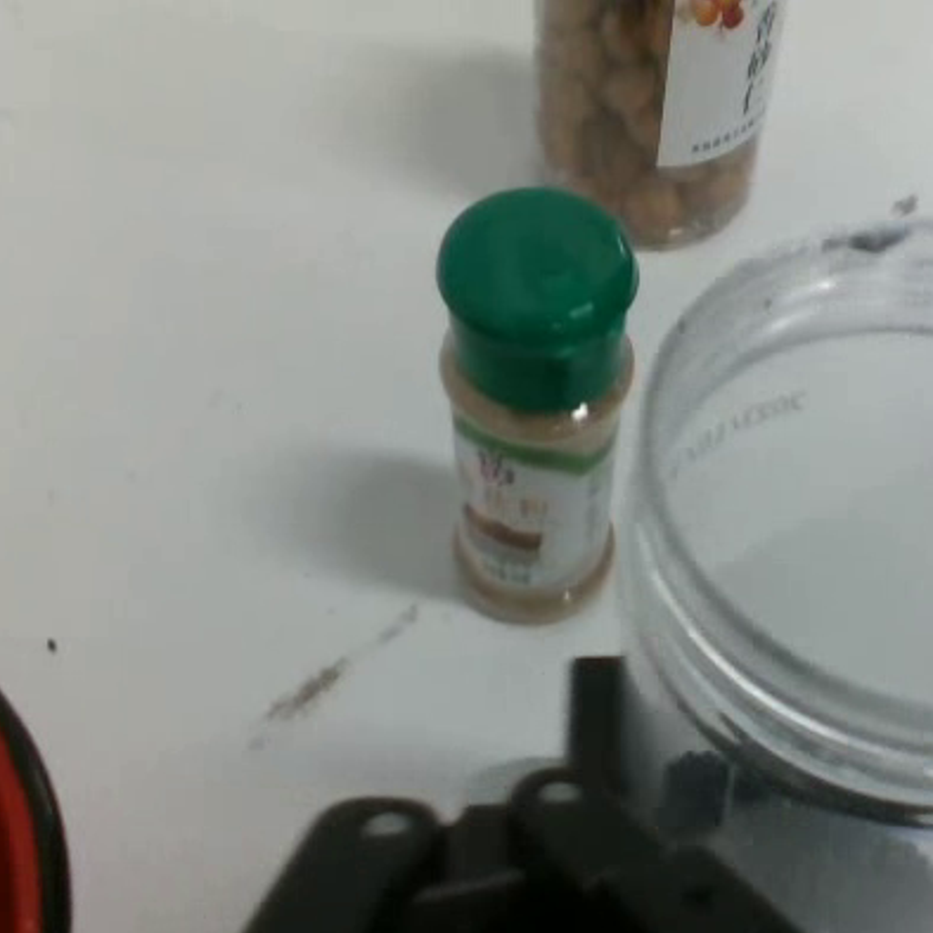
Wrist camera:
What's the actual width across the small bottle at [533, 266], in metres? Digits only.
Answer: 0.032
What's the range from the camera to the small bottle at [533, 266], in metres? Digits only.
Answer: 0.253
